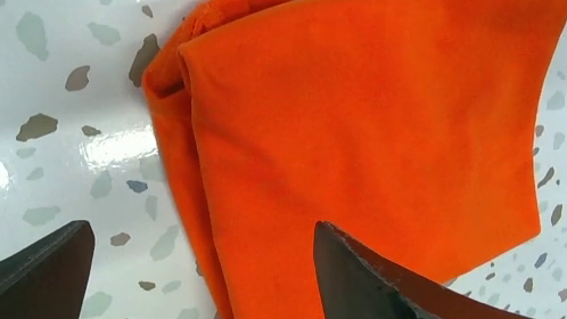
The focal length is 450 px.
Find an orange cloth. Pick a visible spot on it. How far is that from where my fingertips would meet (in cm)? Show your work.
Where the fingertips would meet: pixel (201, 229), depth ≈ 14.8 cm
Orange cloth: pixel (369, 106), depth ≈ 22.4 cm
Forward = object depth - fingertip depth = 22.4 - 14.8 = 7.6 cm
Right of the fingertips ≈ 8.1 cm
Down from the fingertips ≈ -5.0 cm
Distance = √(forward² + right² + down²) = √(7.6² + 8.1² + (-5.0)²) = 12.2 cm
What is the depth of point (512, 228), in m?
0.294
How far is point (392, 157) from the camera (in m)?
0.239
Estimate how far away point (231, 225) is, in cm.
22.9
